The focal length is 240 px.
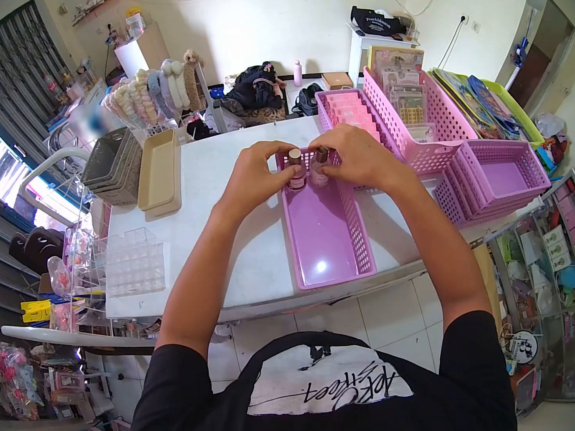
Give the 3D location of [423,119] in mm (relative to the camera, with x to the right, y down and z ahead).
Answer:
(307, -217, 449)

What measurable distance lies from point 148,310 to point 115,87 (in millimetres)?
624

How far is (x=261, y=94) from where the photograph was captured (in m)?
2.008

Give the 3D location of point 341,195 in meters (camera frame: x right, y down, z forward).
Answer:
(0.102, -0.037, 0.446)

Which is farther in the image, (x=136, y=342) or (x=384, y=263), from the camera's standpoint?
(x=136, y=342)

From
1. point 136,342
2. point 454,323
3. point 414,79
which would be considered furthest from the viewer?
point 136,342

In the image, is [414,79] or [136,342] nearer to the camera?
[414,79]

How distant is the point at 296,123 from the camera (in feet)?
1.802

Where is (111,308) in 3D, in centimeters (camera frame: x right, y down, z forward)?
(-36.7, 19.6, 37.7)

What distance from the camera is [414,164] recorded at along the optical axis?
1.383ft

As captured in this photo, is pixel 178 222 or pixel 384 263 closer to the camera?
pixel 384 263

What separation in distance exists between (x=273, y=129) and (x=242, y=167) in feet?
0.764

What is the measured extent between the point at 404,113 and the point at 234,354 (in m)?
1.465

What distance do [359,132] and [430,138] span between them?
251 millimetres

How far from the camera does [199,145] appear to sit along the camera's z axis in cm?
53.0

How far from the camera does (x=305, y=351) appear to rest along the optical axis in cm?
36.8

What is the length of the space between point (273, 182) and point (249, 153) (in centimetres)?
5.7

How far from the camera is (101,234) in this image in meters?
0.517

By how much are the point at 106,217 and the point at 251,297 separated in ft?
1.685

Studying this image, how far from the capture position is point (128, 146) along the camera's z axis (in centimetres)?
42.3

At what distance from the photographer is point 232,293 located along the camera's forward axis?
0.392 meters

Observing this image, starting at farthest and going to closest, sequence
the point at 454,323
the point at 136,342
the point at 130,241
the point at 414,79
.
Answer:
1. the point at 136,342
2. the point at 414,79
3. the point at 130,241
4. the point at 454,323

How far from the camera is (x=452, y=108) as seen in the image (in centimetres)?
40.3
